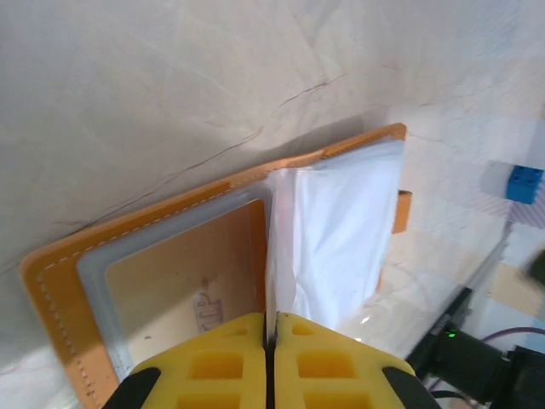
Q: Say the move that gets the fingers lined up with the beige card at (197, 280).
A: 23 mm to the left, 5 mm up
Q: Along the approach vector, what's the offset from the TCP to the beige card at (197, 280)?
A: 16 mm
